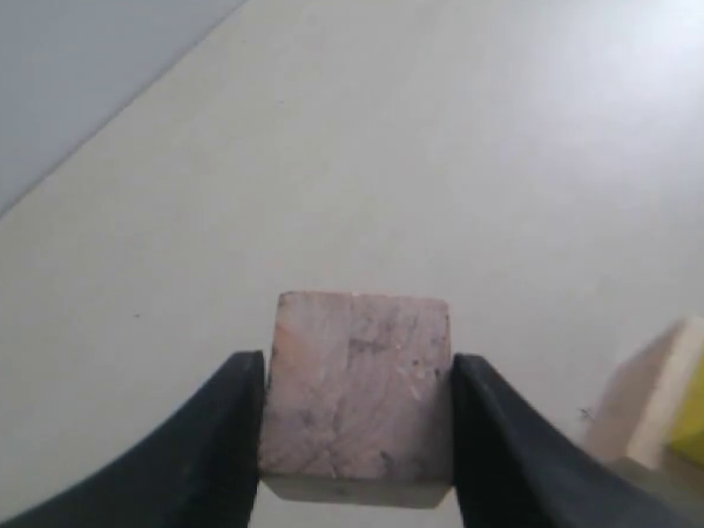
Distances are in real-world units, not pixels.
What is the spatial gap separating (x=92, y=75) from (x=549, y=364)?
0.340m

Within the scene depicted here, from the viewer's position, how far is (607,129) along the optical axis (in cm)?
42.5

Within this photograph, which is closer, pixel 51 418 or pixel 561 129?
pixel 51 418

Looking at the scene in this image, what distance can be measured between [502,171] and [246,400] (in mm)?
338

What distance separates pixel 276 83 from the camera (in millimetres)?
440

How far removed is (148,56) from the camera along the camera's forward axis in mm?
415

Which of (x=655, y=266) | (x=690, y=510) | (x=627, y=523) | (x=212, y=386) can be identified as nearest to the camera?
(x=627, y=523)

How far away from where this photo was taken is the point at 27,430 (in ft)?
1.041

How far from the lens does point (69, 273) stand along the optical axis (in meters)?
0.361

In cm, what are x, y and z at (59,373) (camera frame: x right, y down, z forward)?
(-16.4, 6.1, 33.2)

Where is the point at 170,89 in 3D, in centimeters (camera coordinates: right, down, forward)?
(-13.7, -13.2, 43.5)

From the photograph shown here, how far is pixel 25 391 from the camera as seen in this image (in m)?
0.327

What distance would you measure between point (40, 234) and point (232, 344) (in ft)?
0.487

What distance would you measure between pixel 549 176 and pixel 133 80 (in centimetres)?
30.5

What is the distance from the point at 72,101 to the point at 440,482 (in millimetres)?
382

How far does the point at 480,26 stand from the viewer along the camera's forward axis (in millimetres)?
476

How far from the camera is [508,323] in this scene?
352 millimetres

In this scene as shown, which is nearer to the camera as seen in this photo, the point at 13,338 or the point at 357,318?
the point at 357,318

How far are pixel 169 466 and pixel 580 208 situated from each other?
14.43 inches

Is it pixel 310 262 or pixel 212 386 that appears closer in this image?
pixel 212 386

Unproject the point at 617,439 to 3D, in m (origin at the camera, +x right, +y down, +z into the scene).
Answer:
(0.121, 0.080, 0.268)

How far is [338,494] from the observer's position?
70 millimetres

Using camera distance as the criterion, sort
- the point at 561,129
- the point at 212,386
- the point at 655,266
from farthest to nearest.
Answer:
the point at 561,129
the point at 655,266
the point at 212,386
